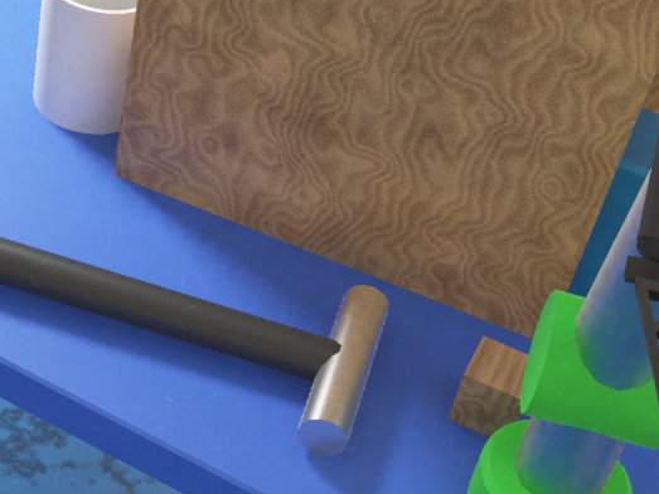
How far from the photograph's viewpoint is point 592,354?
27.55 inches

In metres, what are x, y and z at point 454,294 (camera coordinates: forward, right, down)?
(0.914, 0.074, 0.028)

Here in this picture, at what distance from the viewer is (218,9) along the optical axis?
854mm

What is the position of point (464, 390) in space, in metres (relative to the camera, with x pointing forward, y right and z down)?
(0.834, 0.073, 0.077)

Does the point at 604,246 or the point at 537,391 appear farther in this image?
the point at 604,246

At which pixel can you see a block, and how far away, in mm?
(490, 388), 826 mm

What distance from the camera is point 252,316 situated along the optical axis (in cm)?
84.4

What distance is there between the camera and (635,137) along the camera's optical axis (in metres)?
1.063

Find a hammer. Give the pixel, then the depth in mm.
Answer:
(150, 308), 839 mm

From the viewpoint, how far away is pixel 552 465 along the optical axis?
29.71 inches

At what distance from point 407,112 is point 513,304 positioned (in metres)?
0.135

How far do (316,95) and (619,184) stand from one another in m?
0.175

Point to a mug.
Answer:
(86,38)

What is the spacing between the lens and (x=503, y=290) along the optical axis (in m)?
0.899

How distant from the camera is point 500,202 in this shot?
86.4 centimetres

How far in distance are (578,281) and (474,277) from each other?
0.203ft

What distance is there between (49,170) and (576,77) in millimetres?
331

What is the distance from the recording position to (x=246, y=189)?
0.921 meters
